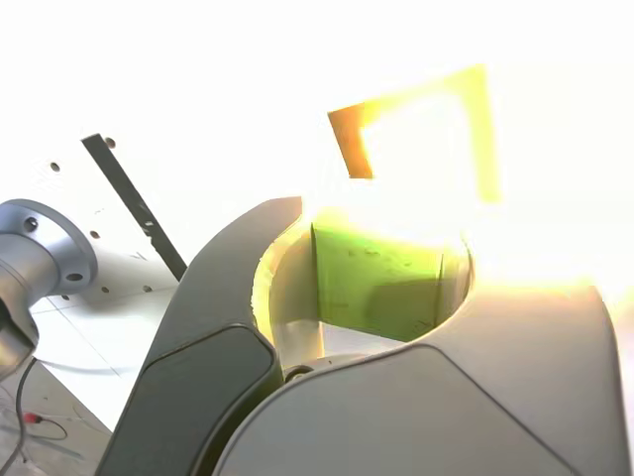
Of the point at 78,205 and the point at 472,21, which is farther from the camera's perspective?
the point at 78,205

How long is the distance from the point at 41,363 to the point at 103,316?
0.570 ft

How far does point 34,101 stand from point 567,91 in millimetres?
364

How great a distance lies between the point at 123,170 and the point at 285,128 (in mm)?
142

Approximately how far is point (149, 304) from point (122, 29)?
0.254 metres

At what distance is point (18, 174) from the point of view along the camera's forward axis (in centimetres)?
33.2

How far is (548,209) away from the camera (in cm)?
25.8

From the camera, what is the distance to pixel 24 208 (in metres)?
0.339

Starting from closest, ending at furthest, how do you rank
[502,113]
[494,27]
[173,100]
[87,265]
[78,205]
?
[494,27] → [502,113] → [173,100] → [78,205] → [87,265]

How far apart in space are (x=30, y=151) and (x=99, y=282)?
0.138 m

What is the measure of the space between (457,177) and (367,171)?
0.198 feet

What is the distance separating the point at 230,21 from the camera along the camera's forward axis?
0.767ft

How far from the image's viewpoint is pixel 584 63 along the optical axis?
0.689ft

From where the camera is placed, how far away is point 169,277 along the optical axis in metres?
0.365

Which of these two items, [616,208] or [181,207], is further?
[181,207]

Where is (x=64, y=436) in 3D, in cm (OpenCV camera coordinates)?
(-153.3, 121.7, 235.3)

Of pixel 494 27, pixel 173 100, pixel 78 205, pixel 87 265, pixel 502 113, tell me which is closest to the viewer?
pixel 494 27

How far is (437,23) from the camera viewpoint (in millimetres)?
214

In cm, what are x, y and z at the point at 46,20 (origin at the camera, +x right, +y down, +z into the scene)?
(-17.8, -14.5, 25.4)

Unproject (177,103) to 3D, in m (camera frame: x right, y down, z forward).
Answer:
(-0.095, -0.094, 0.269)

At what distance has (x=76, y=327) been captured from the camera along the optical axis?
0.441m

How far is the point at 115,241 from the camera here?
353 mm

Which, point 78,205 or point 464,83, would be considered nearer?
point 464,83
